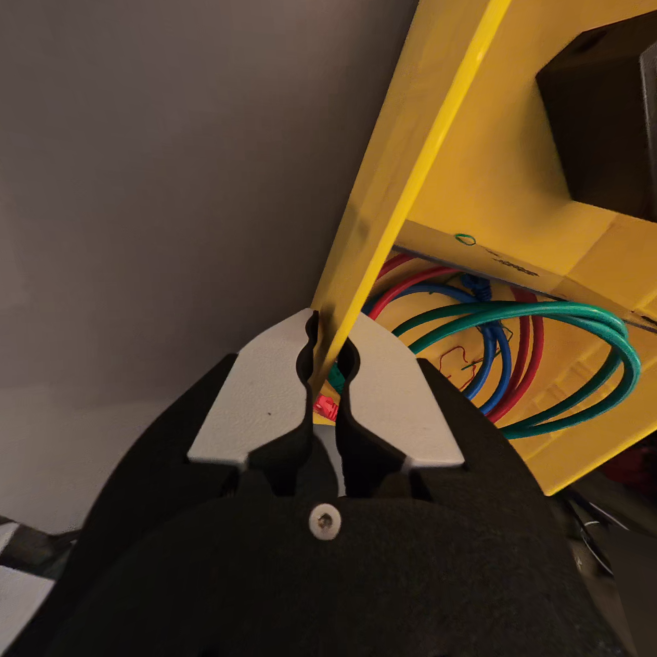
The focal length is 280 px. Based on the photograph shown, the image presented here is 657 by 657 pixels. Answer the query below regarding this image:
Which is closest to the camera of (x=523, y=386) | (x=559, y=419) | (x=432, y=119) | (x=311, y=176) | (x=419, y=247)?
(x=432, y=119)

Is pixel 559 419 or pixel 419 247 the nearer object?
pixel 419 247

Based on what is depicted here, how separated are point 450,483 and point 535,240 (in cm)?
19.8

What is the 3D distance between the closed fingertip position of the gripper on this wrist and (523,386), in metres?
0.174

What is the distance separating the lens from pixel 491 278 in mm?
130

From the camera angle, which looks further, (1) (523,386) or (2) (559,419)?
(1) (523,386)

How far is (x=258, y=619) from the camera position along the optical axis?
0.128 feet

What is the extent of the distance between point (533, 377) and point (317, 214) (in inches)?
7.84

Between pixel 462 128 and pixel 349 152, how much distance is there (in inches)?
2.43

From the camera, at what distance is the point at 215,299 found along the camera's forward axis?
0.635 ft

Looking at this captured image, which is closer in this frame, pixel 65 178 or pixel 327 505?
pixel 327 505

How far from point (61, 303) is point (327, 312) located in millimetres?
183

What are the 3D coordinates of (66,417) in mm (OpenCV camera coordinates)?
(-227, 77, 238)

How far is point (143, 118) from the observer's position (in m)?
0.133

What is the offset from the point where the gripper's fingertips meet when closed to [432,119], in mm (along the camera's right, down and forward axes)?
(28, -46, -72)

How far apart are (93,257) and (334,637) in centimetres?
21.0

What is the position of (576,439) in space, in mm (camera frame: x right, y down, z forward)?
(180, 81, 200)

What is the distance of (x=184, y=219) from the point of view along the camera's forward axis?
161mm

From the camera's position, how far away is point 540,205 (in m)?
0.176

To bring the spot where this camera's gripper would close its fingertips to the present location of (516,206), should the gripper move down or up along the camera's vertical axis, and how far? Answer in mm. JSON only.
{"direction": "up", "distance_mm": 69}

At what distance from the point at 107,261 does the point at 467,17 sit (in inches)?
7.91

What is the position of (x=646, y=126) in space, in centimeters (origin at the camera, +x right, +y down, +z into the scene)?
(12.8, -8.1, 11.1)

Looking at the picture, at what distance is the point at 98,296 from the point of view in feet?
0.593

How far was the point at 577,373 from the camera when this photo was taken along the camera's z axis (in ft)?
0.672

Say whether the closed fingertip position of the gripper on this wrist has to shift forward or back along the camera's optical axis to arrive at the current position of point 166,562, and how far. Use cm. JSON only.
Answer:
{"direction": "back", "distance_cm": 10.0}

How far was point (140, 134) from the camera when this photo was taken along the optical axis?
13.6 centimetres

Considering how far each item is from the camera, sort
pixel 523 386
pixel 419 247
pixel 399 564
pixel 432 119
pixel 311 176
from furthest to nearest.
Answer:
pixel 523 386
pixel 311 176
pixel 419 247
pixel 432 119
pixel 399 564
